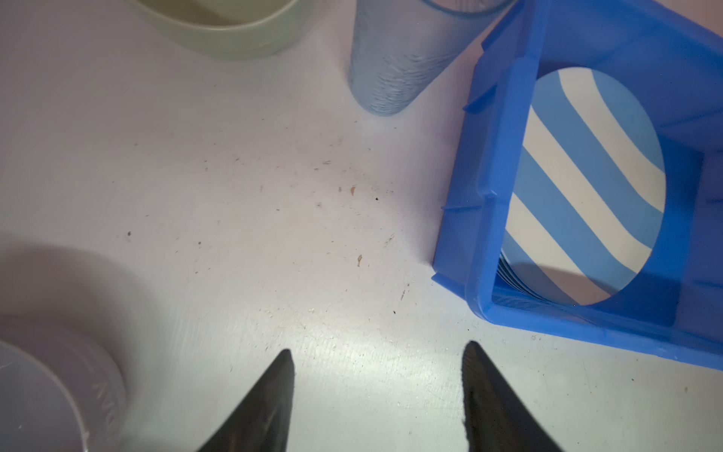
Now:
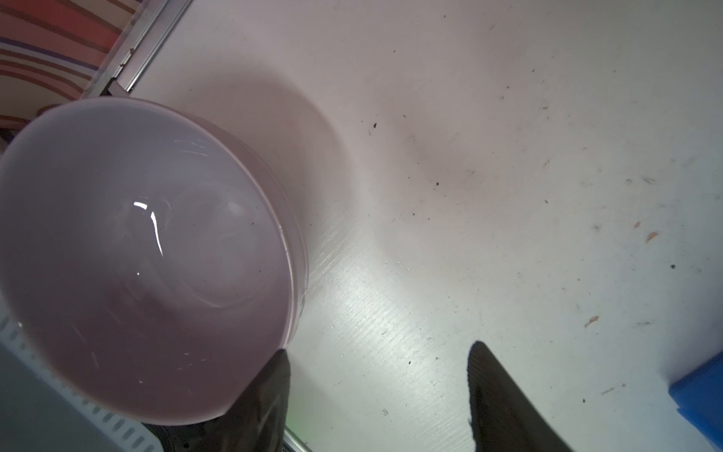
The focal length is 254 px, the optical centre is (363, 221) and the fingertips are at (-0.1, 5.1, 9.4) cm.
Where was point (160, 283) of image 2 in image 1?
out of view
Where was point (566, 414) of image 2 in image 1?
[393, 328]
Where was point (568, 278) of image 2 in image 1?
[326, 245]
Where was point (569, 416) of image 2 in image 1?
[395, 328]
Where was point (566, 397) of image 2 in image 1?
[383, 318]
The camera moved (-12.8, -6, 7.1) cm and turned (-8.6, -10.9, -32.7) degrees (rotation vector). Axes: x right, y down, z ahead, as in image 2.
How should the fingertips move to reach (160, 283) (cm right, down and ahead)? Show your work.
Same point in image 1: out of view, so can't triangulate
Estimated depth ≈ 18.2 cm
Right of the camera ≈ -14.6 cm
Down from the camera ≈ 4.1 cm
Offset = (right, down, depth) - fingertips = (-14.6, 4.1, 18.2) - (-0.1, 5.1, 9.4) = (-14.5, -1.0, 8.8) cm
Between the fingers? no
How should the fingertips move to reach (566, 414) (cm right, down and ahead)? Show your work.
Same point in image 1: (393, 328)
Lens distortion: small
With the camera's turn undone = (393, 328) rotated by (8.6, 10.9, 32.7) degrees = (387, 301)
Parallax in x = 387 - 566 = -179 px
Pixels from centre = 387 - 363 = 24 px
Depth = (focal length · move right - pixels from centre · move ahead) / parallax = (254 · (-12.8) - 24 · 7.1) / (-179) = (-3251.2 - 170.4) / (-179) = -3421.6 / (-179) = 19.1 cm
Right of the camera ≈ 15.4 cm
Down from the camera ≈ 13.6 cm
Offset = (right, down, depth) - fingertips = (15.4, 13.6, 19.1) - (-0.1, 5.1, 9.4) = (15.5, 8.5, 9.7) cm
Between the fingers? no
